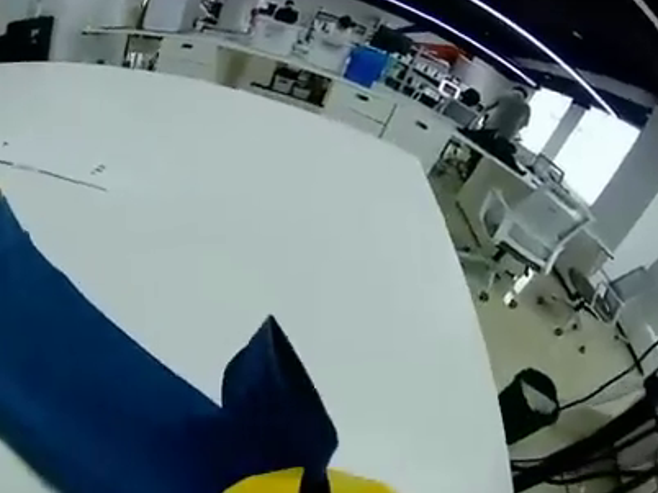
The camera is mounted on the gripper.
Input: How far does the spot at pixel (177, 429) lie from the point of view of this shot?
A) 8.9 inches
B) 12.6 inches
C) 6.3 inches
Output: C) 6.3 inches
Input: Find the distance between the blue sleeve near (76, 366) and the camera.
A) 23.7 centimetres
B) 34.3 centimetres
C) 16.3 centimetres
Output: C) 16.3 centimetres
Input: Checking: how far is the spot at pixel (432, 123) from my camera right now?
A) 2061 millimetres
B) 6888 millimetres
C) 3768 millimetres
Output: A) 2061 millimetres
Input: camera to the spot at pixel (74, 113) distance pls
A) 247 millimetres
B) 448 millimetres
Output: B) 448 millimetres
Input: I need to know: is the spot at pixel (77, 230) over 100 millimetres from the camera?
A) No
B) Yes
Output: B) Yes
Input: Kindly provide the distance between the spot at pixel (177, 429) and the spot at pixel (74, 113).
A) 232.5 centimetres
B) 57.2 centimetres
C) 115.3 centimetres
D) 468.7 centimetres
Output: B) 57.2 centimetres
